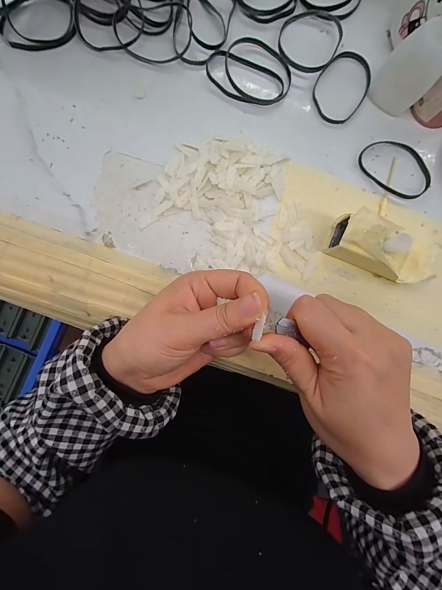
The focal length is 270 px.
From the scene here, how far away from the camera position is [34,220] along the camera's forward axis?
0.246 meters

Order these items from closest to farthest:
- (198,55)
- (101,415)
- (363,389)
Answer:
1. (363,389)
2. (101,415)
3. (198,55)

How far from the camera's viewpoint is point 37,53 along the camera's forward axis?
9.72 inches

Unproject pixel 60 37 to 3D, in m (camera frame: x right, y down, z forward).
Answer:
(-0.147, -0.235, 0.250)

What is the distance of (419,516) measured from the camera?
6.31 inches

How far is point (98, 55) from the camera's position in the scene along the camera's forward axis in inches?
9.79

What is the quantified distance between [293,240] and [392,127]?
0.151 metres

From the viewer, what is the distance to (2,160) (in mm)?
244

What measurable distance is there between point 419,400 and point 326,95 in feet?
0.982

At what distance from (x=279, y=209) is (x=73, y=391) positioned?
22.0 centimetres

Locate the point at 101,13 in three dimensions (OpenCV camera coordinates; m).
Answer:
(-0.107, -0.253, 0.247)

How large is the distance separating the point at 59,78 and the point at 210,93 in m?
0.137

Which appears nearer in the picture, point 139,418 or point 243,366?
point 139,418

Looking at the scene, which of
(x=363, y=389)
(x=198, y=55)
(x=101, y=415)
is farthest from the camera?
(x=198, y=55)

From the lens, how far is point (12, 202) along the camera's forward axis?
245 millimetres

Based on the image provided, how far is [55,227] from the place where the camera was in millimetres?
246

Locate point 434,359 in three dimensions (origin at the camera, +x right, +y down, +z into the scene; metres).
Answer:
(0.201, 0.061, 0.259)

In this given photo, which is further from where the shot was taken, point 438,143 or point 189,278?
point 438,143

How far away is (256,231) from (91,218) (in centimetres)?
15.0

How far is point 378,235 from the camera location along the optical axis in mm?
225

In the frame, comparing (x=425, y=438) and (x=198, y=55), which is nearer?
(x=425, y=438)

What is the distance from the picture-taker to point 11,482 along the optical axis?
0.230 metres

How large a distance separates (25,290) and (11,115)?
0.157m
